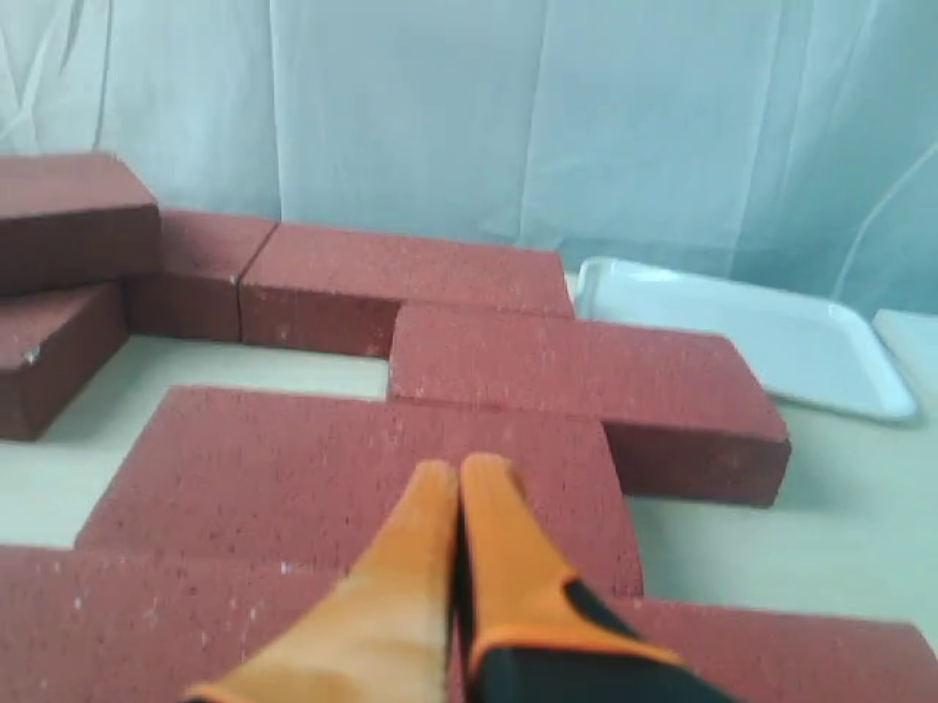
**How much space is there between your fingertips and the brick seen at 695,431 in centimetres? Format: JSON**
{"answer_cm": 32.0}

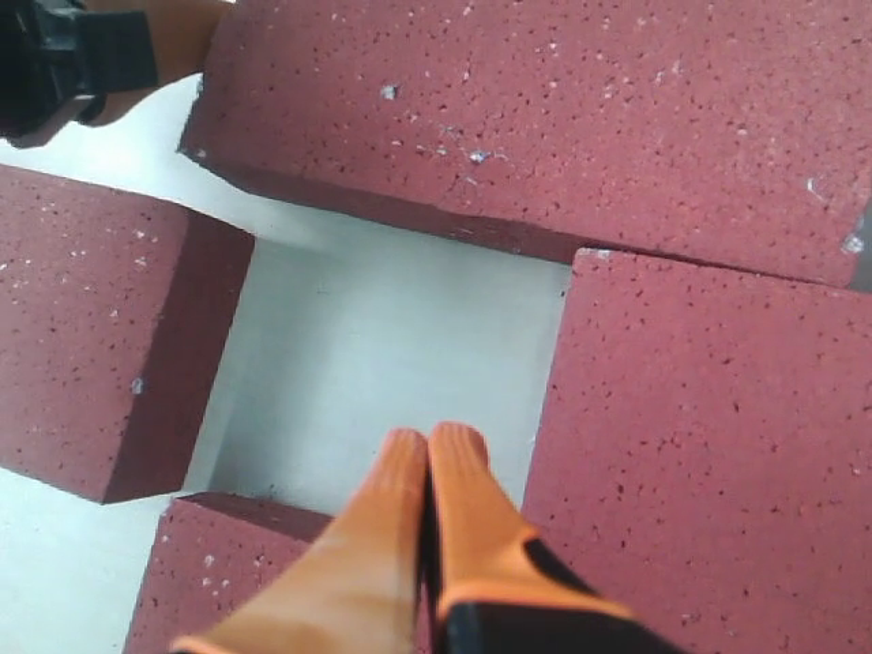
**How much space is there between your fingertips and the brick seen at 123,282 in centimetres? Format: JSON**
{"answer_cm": 20.0}

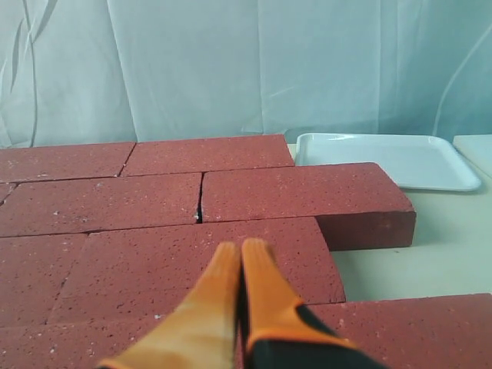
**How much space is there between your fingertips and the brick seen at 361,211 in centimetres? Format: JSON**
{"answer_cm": 32.2}

